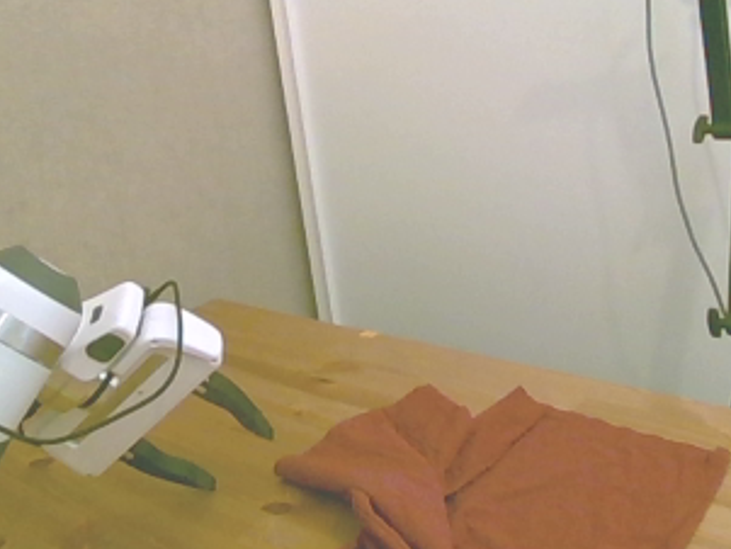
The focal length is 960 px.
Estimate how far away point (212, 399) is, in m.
0.865
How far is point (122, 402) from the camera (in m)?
0.852
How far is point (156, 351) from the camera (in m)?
0.826
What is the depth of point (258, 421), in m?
0.892
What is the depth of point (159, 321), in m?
0.817
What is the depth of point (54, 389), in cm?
80.5
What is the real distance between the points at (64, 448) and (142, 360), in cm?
12.8
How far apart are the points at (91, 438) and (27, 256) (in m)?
0.230
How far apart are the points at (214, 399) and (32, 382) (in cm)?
19.7
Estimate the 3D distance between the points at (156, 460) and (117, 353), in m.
0.153
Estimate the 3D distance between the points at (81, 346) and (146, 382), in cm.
7.2
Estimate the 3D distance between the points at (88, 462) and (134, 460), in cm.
4.2
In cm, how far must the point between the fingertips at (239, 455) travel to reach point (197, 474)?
4.4
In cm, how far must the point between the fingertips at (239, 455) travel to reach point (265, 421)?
4.9
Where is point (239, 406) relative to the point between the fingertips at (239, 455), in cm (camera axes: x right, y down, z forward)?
0.5, -5.6, -4.3
